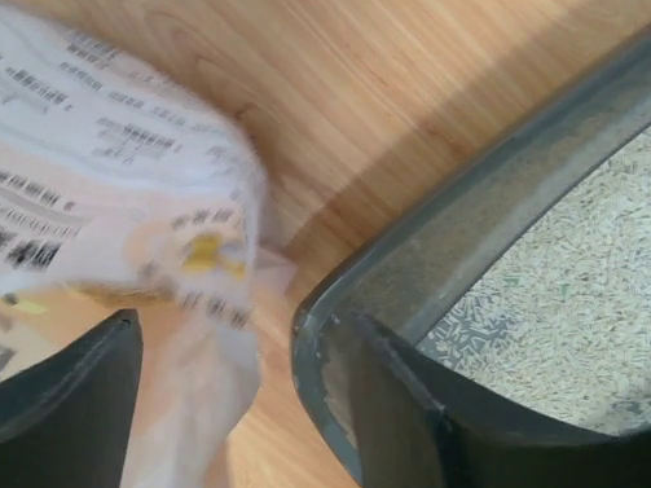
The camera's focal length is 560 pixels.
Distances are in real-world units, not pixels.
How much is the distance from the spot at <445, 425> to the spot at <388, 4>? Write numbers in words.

three hundred six millimetres

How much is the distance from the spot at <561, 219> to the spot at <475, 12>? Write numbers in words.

one hundred thirty-seven millimetres

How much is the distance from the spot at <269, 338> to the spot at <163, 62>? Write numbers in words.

one hundred ninety millimetres

